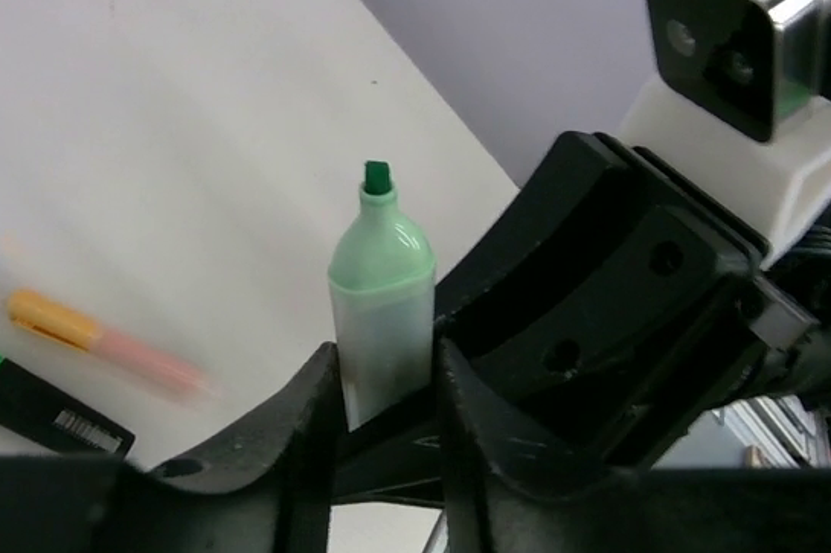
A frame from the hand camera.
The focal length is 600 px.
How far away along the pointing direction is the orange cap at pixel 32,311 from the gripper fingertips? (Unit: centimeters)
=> 9.5 centimeters.
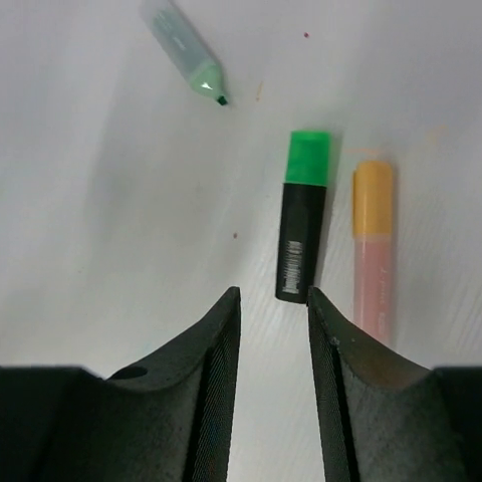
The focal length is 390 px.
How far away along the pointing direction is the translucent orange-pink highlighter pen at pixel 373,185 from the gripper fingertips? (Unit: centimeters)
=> 8.3 centimeters.
